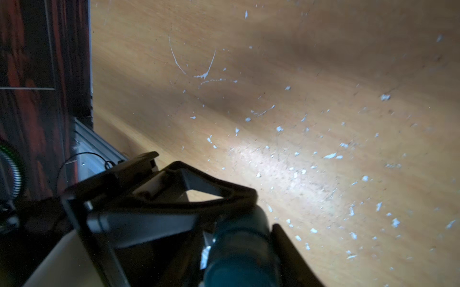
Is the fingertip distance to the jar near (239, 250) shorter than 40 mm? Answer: yes
